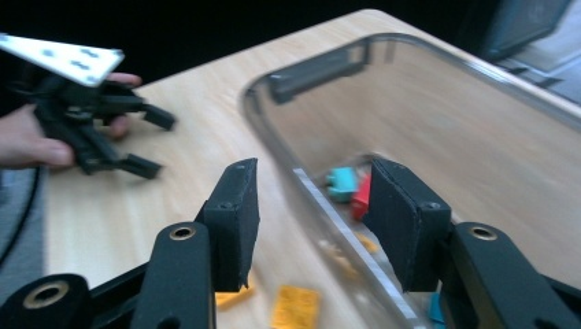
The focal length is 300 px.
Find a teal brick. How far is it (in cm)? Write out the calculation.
Location: (343, 181)
Edge pixels: (341, 167), (341, 202)
Apparent size = 202 - 167 = 35 px
True size ~ 3.5 cm
Distance = focal length * true size / apparent size = 300 * 3.5 / 35 = 30.0 cm
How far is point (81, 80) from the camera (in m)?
0.262
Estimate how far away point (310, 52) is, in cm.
49.1
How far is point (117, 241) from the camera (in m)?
0.290
